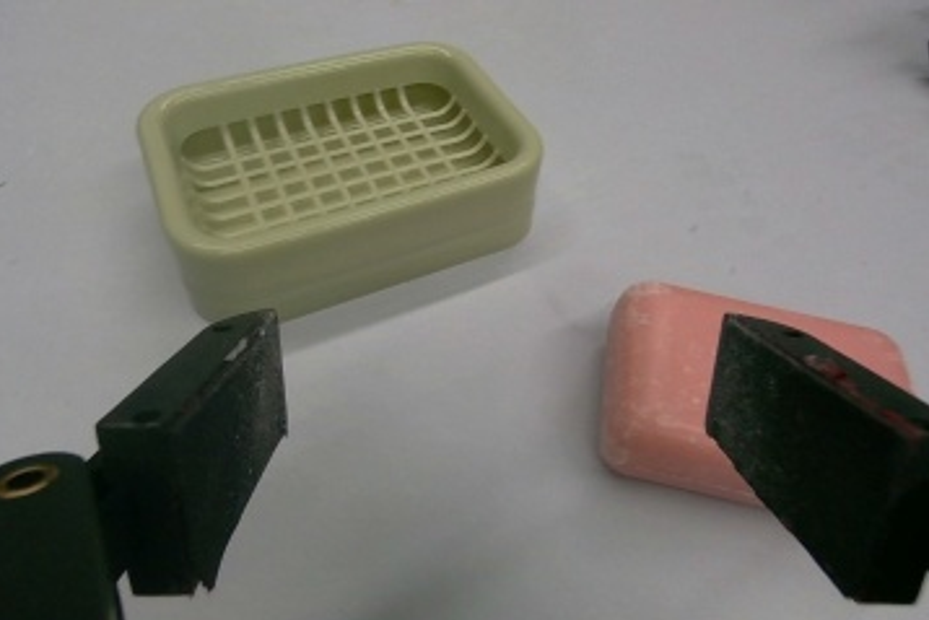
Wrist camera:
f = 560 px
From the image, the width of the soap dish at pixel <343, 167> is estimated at 11.8 cm.
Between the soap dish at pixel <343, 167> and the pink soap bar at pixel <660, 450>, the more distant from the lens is the soap dish.
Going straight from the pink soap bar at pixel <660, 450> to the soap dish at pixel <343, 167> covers 13.4 cm.
